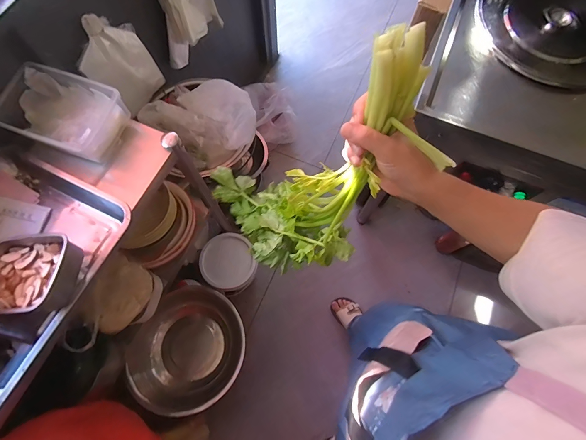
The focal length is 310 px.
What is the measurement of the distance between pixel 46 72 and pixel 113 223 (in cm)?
36.3

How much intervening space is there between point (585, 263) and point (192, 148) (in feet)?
2.948

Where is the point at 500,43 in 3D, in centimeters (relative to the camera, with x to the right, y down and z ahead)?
(51.4, -43.7, 77.4)

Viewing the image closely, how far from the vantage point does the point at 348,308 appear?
125.5 centimetres

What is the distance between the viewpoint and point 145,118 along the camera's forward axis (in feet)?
2.848

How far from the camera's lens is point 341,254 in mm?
462

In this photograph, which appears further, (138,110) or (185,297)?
(185,297)

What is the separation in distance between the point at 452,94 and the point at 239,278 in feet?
2.856

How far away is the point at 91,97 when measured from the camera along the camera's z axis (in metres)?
0.666

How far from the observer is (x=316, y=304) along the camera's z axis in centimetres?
132.4

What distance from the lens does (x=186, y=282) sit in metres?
1.122

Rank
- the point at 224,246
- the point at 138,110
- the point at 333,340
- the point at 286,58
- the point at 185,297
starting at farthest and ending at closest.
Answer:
the point at 286,58
the point at 333,340
the point at 224,246
the point at 185,297
the point at 138,110

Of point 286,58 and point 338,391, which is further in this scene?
point 286,58

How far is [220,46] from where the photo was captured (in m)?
1.355

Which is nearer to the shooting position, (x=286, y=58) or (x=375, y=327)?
(x=375, y=327)

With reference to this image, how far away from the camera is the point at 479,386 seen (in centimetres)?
25.2

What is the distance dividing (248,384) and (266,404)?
104 millimetres

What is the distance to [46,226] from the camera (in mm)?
632

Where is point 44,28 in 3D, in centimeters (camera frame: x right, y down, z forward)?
(-62.8, -48.4, 79.0)

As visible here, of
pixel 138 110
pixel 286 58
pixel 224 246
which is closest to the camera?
pixel 138 110

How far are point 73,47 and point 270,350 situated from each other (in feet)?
3.948

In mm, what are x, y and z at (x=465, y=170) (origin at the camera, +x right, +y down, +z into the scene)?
(469, -134, 851)

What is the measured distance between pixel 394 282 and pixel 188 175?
37.12 inches
